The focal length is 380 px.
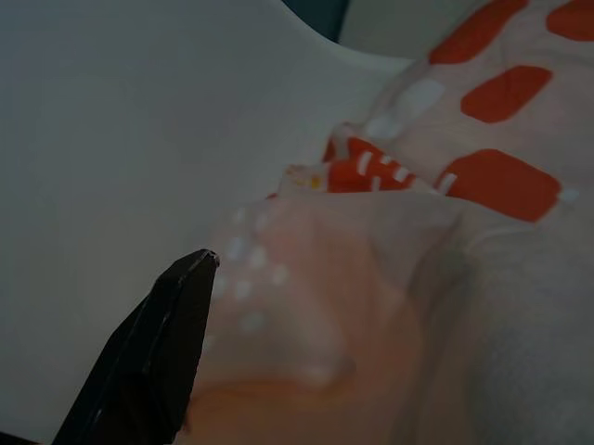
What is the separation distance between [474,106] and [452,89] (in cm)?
2.6

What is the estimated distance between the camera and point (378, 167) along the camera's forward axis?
0.240 meters

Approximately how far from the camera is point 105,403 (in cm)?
6.8

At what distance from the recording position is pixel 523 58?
9.99 inches

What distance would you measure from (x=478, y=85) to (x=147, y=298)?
26.1 centimetres

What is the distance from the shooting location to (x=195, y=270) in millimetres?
94

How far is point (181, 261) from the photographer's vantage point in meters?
0.100

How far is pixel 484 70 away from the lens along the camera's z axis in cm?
26.5

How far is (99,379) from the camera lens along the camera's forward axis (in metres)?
0.071

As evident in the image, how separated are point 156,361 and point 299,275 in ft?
0.454

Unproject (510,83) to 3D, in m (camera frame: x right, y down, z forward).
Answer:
(0.139, -0.091, 0.248)

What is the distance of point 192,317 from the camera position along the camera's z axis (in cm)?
8.9

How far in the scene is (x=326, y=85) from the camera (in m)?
0.408

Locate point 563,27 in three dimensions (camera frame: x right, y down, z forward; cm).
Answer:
(17.7, -13.0, 25.3)

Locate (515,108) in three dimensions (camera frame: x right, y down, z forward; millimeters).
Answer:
(136, -72, 238)

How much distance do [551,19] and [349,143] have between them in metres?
0.162

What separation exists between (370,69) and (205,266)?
0.372 m
